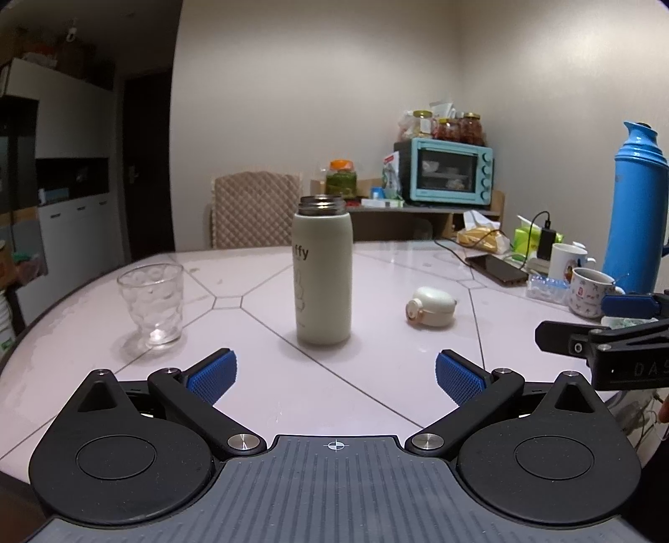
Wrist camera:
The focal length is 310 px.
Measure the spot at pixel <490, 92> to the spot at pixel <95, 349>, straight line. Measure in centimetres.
Estimated: 179.8 centimetres.
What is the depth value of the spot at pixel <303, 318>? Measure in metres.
The depth is 0.354 metres.
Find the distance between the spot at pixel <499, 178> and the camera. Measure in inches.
Its depth is about 52.9 inches.
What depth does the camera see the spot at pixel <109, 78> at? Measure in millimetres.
Looks like 2043 millimetres.
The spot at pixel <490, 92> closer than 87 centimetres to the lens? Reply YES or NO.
NO
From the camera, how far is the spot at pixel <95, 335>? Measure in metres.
Estimated at 0.347 metres.
